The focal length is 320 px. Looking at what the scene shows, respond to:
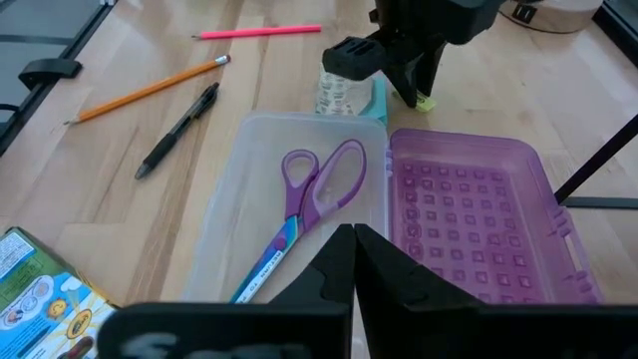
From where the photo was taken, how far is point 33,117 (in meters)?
0.327

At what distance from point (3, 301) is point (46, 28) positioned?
2.301 m

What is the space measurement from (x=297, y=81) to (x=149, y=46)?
0.657 ft

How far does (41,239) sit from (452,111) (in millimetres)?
402

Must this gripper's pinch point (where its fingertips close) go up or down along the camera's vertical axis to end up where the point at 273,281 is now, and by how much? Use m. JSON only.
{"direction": "down", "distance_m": 0.056}

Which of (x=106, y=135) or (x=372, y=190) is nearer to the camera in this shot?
(x=372, y=190)

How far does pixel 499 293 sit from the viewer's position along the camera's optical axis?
0.780 feet

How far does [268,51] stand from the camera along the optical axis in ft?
1.343

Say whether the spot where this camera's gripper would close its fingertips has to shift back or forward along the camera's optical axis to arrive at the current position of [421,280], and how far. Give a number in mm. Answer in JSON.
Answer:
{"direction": "back", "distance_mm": 43}

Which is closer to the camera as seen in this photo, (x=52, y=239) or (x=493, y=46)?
(x=52, y=239)

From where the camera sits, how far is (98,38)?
41.1cm

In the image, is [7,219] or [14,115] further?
[14,115]

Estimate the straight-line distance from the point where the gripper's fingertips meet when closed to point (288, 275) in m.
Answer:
0.146

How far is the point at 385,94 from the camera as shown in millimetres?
350

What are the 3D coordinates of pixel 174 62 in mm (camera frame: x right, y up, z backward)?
(-177, 144, -389)

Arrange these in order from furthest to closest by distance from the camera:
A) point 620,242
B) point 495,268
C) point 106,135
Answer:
point 106,135 → point 620,242 → point 495,268

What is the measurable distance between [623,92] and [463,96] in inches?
8.06

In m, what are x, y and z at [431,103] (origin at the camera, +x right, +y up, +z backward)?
(0.123, 0.087, -0.359)

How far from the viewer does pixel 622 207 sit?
292 millimetres

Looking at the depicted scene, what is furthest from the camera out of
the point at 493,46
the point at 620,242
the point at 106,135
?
the point at 493,46

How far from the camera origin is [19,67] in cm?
159.7

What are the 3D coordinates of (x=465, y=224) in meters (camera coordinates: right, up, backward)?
(0.122, -0.037, -0.271)

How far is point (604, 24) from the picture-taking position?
0.468 meters

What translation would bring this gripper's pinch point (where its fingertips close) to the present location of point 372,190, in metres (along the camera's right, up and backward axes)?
(0.035, 0.010, -0.177)

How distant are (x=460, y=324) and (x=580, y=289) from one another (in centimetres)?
25.1

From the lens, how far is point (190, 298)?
23.1cm

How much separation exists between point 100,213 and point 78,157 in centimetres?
7.4
